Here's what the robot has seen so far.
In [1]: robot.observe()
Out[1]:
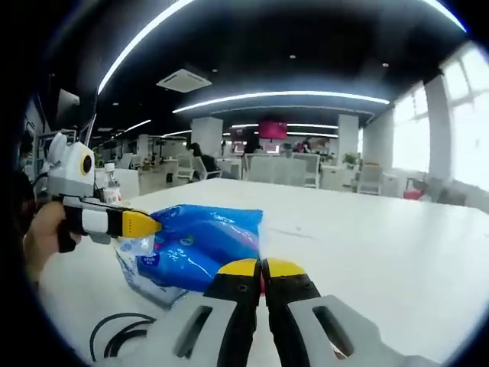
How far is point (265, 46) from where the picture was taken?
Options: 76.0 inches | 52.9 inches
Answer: 76.0 inches
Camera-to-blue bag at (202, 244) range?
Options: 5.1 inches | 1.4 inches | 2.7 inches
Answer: 5.1 inches
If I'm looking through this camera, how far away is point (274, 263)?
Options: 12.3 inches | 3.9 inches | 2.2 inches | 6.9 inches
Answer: 3.9 inches
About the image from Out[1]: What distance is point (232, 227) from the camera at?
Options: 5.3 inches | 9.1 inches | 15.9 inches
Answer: 5.3 inches
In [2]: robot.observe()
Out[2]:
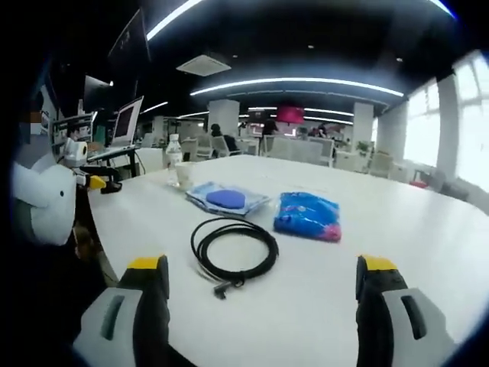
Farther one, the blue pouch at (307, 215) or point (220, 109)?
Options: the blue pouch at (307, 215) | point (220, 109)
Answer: point (220, 109)
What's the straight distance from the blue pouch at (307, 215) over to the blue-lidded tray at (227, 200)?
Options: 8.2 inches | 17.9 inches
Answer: 8.2 inches
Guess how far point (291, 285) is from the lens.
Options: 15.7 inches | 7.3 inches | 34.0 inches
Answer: 7.3 inches
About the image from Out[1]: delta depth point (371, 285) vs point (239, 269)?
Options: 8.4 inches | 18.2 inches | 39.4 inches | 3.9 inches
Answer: 3.9 inches
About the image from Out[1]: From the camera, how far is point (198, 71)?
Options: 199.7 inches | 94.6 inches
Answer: 94.6 inches
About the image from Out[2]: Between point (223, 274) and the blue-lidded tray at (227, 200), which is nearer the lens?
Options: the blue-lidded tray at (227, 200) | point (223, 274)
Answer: point (223, 274)
